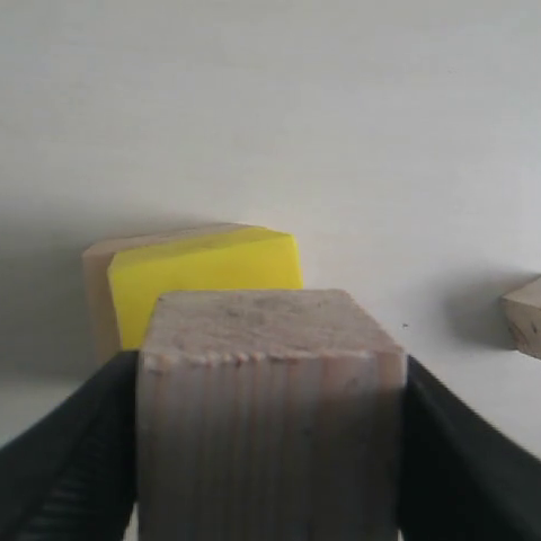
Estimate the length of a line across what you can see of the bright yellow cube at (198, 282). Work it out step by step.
True size ≈ 5.9 cm
Opposite edges: (114, 303), (297, 259)
Size in pixels = √((297 − 114)² + (303 − 259)²) = 188 px
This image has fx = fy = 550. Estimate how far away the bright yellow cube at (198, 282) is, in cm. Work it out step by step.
Distance from the camera = focal length × true size / size in pixels = 550 × 5.9 / 188 = 17.3 cm
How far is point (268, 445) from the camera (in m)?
0.09
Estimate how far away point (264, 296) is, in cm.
12.9
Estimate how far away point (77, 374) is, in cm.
30.5
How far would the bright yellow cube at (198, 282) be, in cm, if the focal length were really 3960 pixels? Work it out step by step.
Distance from the camera = focal length × true size / size in pixels = 3960 × 5.9 / 188 = 124.3 cm
